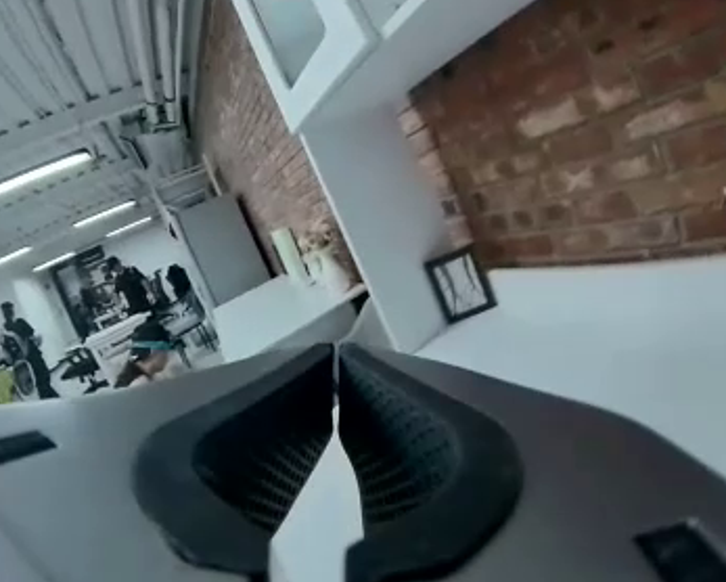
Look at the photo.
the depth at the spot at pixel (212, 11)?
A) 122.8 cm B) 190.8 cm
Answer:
A
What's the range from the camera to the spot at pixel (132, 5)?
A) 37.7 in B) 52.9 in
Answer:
A
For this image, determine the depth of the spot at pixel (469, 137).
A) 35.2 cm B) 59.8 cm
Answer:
B
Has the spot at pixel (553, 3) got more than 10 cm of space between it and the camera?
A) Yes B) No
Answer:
A
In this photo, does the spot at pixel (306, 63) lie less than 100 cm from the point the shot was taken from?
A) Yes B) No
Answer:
A
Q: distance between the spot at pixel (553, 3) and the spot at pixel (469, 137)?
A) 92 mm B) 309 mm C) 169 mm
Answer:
B
